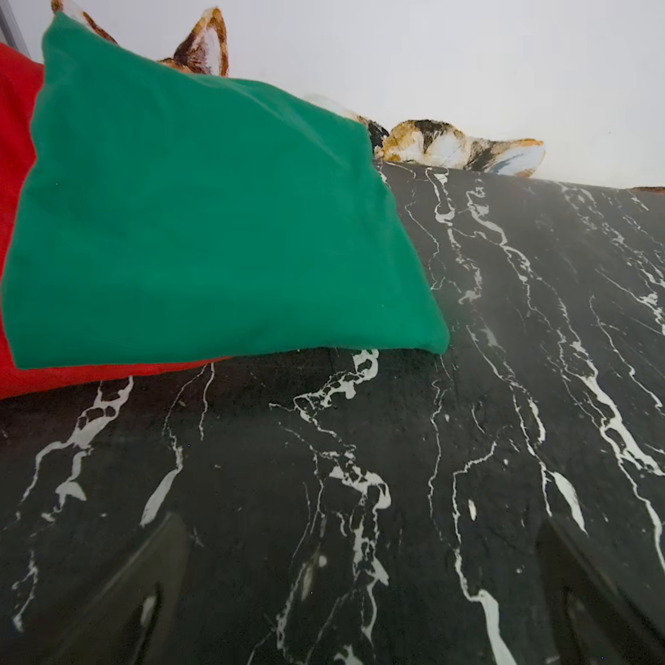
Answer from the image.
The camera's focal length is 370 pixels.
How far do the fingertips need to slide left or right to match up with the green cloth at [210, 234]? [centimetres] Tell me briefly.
Something like 7.8cm to the left.
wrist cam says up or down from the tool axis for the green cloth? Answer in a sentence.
Move the hand up.
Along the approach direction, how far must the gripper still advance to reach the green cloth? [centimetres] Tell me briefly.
Roughly 12.6cm ahead of the tips.
